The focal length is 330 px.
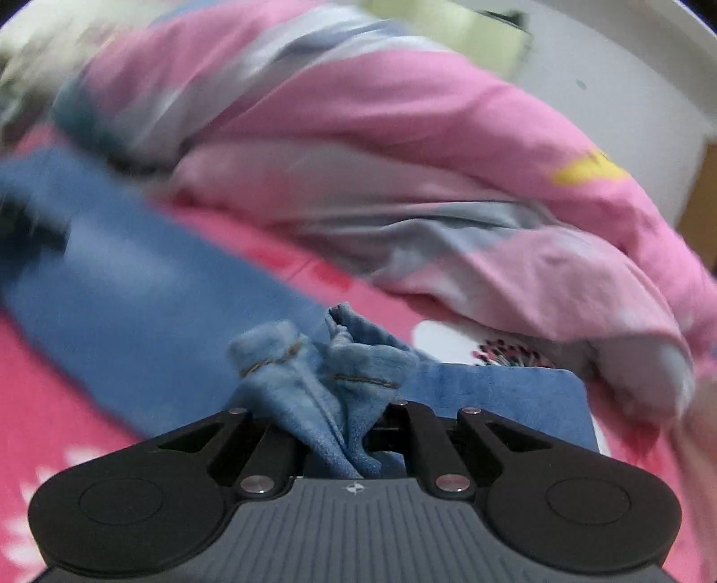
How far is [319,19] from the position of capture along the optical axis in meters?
0.26

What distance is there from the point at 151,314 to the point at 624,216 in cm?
49.1

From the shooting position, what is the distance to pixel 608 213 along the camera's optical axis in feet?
0.99

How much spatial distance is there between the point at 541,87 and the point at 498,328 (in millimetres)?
2125

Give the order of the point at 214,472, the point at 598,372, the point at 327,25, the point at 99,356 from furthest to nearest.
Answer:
the point at 598,372
the point at 327,25
the point at 99,356
the point at 214,472

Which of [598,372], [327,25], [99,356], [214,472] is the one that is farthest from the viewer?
[598,372]

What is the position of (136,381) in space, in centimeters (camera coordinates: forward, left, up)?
(16.5, 12.8, -4.3)

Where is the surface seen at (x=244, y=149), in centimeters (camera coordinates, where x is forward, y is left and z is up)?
(30.7, 11.4, 16.5)

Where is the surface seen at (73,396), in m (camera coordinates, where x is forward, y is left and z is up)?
(0.138, 0.160, -0.050)

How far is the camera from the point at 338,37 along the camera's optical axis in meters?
0.26

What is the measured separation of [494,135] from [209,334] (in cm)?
31.1

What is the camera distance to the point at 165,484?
0.167 feet

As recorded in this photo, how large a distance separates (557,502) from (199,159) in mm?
389

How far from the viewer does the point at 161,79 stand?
0.26 meters

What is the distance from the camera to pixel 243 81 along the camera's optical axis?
25.5 cm

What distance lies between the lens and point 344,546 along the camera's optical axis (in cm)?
4.2

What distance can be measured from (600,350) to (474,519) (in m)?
0.35

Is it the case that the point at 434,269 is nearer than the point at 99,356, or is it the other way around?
the point at 99,356

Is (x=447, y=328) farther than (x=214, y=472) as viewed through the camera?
Yes

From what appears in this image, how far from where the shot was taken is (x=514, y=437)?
76 millimetres

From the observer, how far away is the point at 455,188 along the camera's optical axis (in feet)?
1.06

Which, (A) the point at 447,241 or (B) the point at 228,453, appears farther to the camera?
(A) the point at 447,241

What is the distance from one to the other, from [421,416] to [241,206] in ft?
1.03
